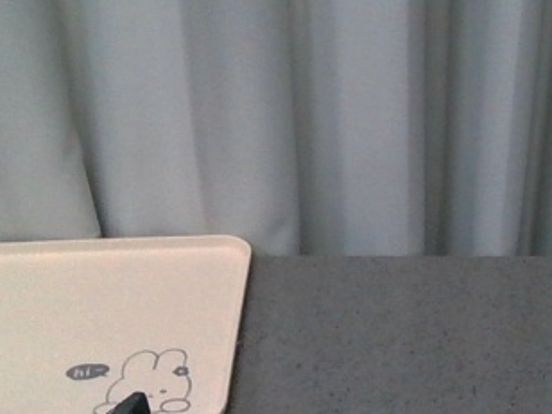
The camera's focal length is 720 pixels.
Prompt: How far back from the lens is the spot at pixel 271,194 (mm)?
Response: 680 millimeters

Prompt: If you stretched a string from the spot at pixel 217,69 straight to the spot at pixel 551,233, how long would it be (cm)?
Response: 36.1 centimeters

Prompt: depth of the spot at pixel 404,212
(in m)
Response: 0.672 meters

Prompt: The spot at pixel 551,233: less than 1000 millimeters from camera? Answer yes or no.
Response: Yes

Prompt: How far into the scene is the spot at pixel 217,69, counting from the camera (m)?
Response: 0.625 meters

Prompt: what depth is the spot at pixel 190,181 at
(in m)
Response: 0.681 meters

